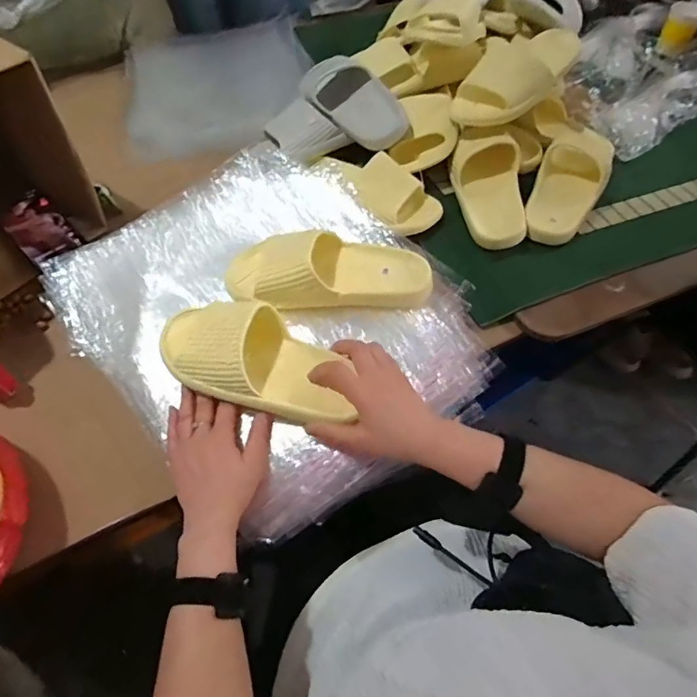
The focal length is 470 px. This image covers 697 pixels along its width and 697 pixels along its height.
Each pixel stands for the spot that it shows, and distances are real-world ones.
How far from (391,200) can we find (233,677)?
60.6 cm

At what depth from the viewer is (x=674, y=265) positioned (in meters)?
0.710

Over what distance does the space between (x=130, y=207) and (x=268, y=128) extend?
269mm

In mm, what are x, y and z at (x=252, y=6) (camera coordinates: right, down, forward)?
(-232, -824, 1130)

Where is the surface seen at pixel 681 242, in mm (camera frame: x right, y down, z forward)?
(550, -175, 773)

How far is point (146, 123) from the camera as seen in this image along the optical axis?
84.9 centimetres

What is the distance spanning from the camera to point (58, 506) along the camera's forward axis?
500mm

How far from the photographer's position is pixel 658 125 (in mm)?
931

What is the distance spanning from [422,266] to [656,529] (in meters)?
0.375

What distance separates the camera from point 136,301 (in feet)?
1.914

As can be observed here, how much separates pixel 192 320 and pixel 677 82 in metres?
1.136

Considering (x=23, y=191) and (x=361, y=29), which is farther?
(x=361, y=29)

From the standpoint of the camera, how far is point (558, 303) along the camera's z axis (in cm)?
64.6

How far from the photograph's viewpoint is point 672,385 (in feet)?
4.803

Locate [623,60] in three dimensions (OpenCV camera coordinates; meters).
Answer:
(0.621, -0.651, 1.058)

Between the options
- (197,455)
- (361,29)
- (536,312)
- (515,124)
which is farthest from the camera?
(361,29)

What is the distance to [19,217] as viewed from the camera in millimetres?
673

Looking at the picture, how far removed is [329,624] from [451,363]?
0.330 m

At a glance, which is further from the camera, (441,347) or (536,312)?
(536,312)

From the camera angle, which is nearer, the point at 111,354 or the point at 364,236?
the point at 111,354

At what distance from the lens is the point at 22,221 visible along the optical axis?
2.200ft

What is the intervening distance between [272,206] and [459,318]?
0.306 metres

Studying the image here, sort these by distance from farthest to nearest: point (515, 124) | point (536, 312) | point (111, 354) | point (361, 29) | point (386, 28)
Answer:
point (361, 29), point (386, 28), point (515, 124), point (536, 312), point (111, 354)
